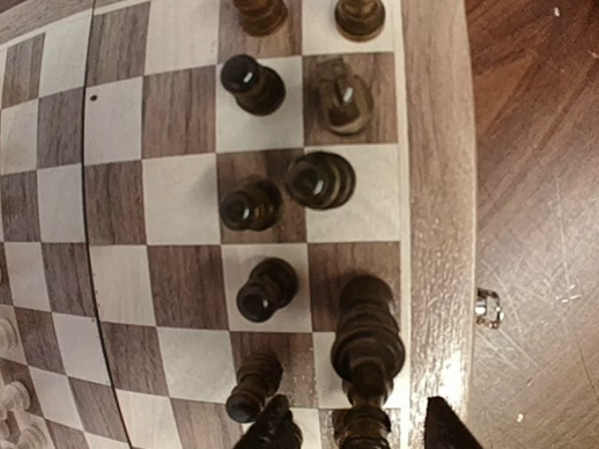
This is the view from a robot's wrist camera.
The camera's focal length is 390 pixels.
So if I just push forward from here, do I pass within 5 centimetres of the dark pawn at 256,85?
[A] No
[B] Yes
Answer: A
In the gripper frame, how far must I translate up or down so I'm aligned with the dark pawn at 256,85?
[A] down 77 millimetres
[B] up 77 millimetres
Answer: B
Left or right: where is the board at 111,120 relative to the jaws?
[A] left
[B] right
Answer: A
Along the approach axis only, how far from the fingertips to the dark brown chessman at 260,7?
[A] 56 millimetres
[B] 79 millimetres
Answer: A
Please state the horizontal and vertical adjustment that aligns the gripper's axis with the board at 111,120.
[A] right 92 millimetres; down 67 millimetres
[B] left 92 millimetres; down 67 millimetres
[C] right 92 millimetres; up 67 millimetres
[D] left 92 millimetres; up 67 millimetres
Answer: D
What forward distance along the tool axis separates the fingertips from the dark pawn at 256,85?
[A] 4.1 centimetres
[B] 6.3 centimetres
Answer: A
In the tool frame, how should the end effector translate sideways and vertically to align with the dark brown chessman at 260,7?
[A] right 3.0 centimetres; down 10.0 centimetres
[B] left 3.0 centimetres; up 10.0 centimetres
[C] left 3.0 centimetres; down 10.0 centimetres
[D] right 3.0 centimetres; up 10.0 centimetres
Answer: B
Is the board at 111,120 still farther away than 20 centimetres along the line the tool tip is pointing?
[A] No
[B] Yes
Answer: A
